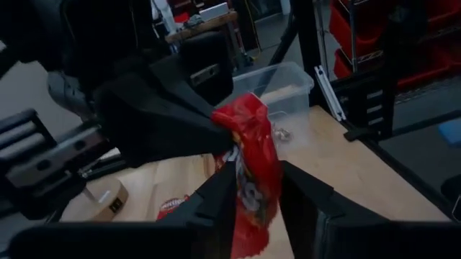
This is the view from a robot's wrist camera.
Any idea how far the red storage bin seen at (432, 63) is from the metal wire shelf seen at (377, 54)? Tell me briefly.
roughly 17.4 in

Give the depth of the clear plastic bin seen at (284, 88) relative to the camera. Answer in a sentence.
Its depth is about 23.9 in.

